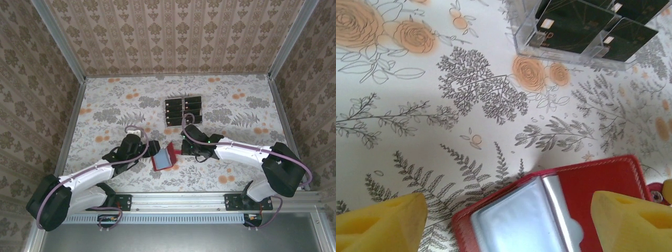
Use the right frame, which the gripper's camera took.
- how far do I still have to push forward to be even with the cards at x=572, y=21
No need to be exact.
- 6 in
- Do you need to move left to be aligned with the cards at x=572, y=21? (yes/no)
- No
